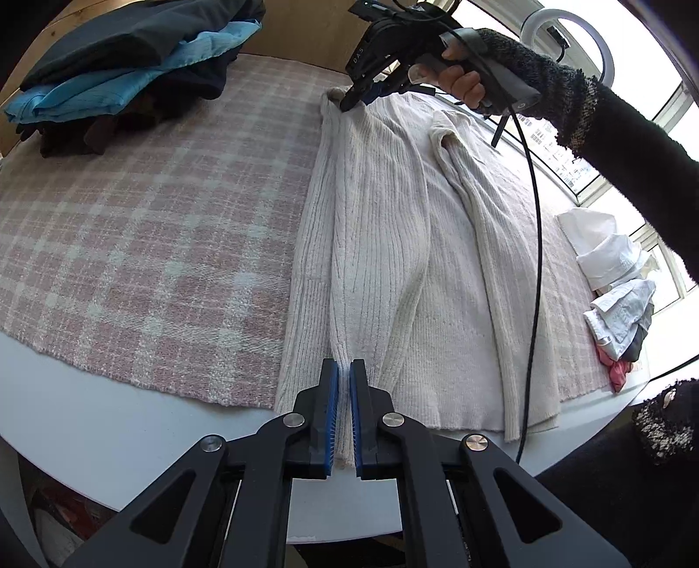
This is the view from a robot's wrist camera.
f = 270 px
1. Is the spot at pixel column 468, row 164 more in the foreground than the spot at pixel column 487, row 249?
No.
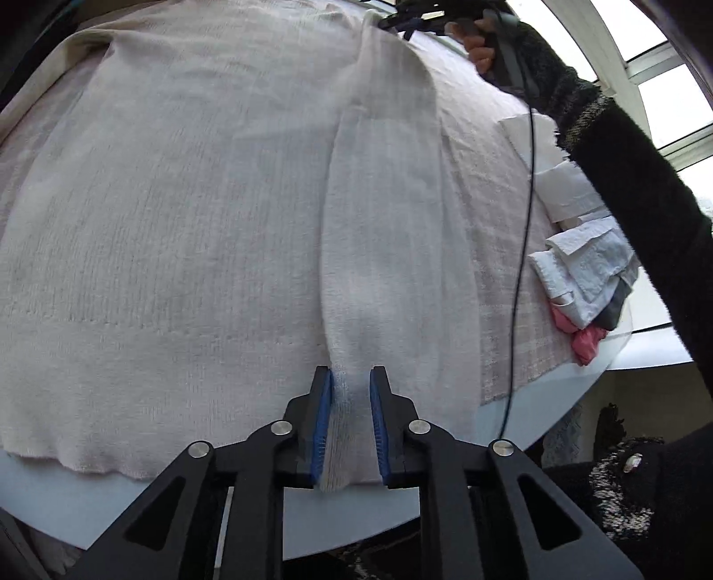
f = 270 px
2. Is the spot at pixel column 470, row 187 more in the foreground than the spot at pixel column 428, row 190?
No.
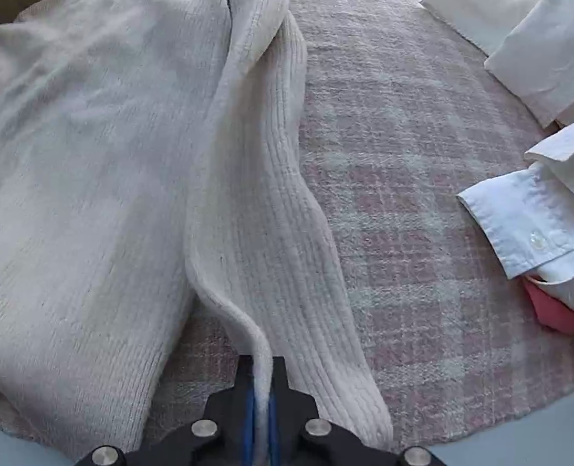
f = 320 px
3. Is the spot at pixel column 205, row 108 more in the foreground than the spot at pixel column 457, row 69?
Yes.
